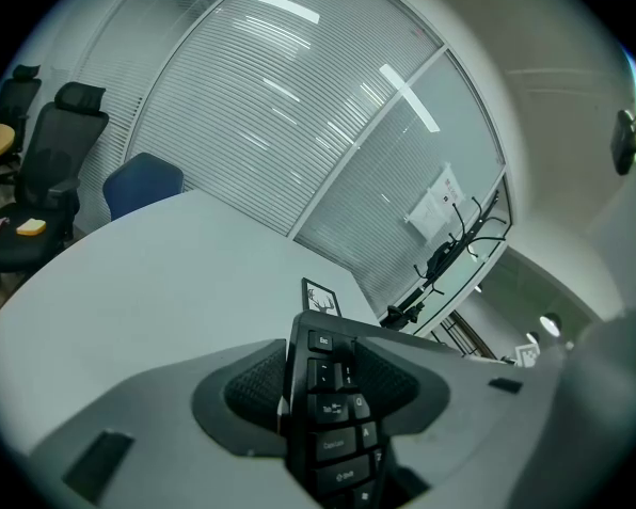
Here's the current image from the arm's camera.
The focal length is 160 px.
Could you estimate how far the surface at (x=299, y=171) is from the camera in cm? Looks like 72.0 centimeters.
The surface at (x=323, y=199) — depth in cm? 81.4 centimeters.
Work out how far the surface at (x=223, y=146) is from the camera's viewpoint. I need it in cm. 59.9 centimeters from the camera.
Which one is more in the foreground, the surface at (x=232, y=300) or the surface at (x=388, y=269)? The surface at (x=232, y=300) is nearer.
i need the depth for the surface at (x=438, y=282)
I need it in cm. It's about 137.8 centimeters away.
